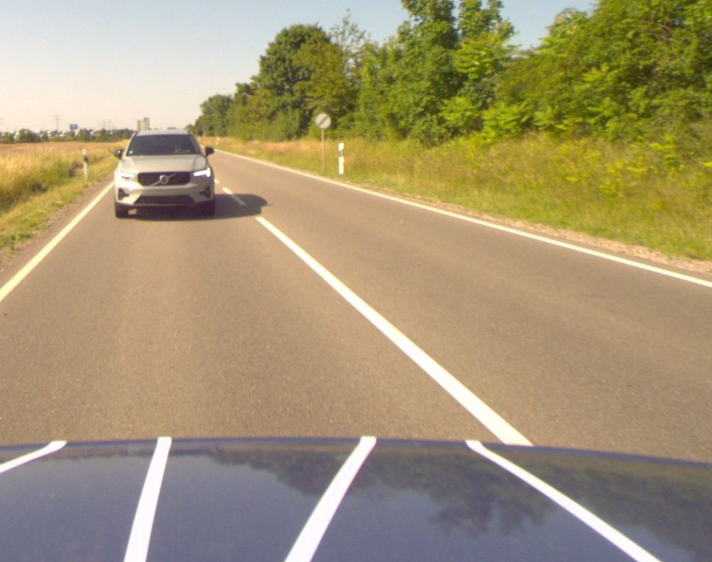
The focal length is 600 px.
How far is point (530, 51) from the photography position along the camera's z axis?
61.5 ft

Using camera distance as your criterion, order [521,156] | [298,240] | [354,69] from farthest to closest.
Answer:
1. [354,69]
2. [521,156]
3. [298,240]

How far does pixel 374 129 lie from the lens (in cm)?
2847

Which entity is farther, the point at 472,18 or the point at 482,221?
the point at 472,18

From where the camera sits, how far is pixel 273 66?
41.6 metres

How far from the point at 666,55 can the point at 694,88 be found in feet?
2.74

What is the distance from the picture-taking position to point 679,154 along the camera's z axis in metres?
12.7

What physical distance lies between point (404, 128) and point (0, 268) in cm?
2122

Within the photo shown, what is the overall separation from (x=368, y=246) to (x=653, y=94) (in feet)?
30.2

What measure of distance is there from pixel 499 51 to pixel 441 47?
2.97 meters

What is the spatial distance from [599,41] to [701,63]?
2.08 meters

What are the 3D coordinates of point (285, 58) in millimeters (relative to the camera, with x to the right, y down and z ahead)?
(-4572, -15111, 40517)

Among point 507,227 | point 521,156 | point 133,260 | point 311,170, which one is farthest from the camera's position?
point 311,170

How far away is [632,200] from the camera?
1249cm

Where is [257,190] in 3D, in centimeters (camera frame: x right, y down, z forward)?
(-269, -239, 1660)

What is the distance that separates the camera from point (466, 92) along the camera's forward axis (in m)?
21.5

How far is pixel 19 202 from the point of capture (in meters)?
13.9

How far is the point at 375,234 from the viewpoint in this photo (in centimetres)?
1003

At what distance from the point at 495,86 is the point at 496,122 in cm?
108

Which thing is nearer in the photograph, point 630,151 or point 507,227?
point 507,227

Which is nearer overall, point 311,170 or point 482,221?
point 482,221

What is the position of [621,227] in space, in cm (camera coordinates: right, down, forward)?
(373, -92, 1071)

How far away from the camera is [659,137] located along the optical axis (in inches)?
516
